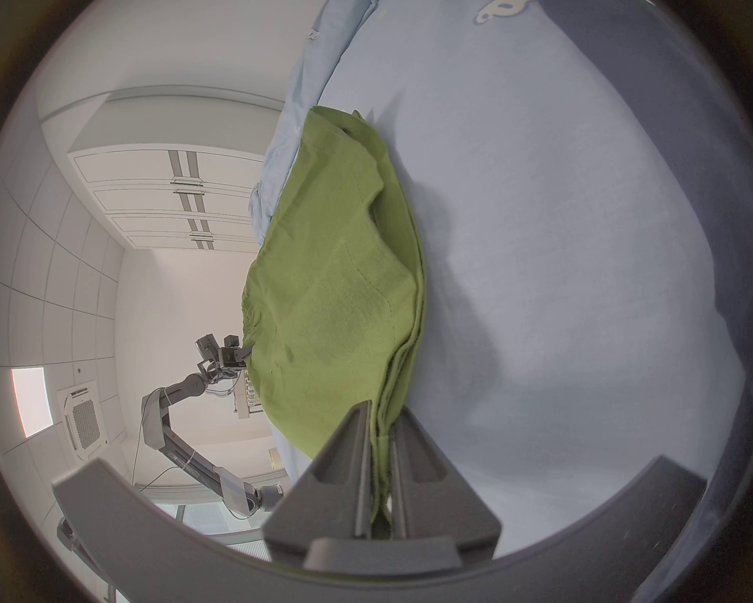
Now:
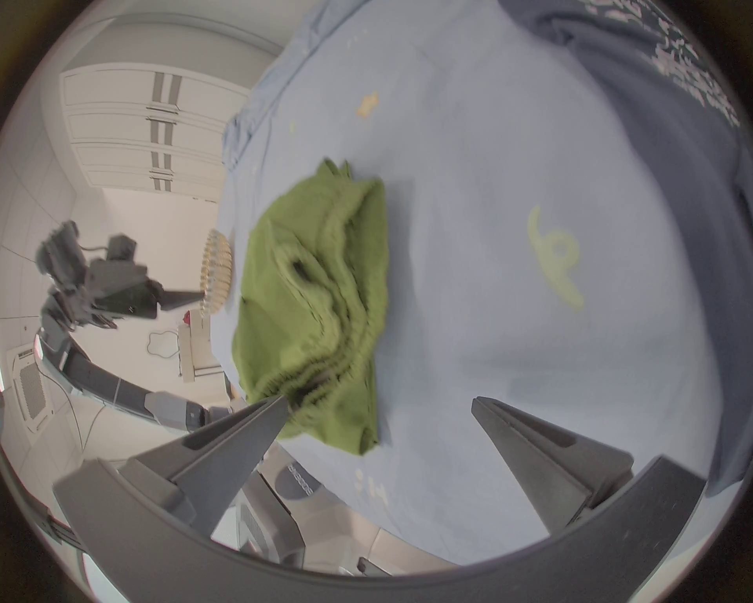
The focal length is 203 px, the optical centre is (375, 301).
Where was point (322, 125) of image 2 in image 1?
hidden
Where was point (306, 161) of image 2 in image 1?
hidden
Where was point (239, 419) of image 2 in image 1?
on the gripper
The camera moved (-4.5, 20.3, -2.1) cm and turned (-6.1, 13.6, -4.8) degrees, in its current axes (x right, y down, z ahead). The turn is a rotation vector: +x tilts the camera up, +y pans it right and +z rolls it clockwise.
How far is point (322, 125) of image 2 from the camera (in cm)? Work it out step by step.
Match in image 1: hidden, so can't triangulate
Depth ≈ 21.7 cm
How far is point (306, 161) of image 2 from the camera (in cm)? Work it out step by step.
Match in image 1: hidden, so can't triangulate
Depth ≈ 23.5 cm
